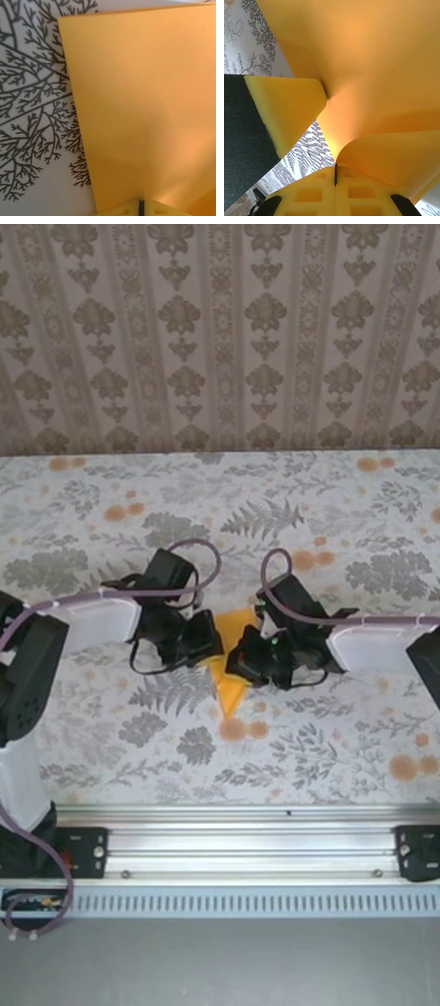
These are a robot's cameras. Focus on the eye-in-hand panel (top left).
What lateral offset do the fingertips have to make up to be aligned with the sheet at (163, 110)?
0.008 metres right
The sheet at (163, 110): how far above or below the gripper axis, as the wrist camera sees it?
0.045 metres up
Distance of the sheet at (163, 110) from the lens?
0.078 metres
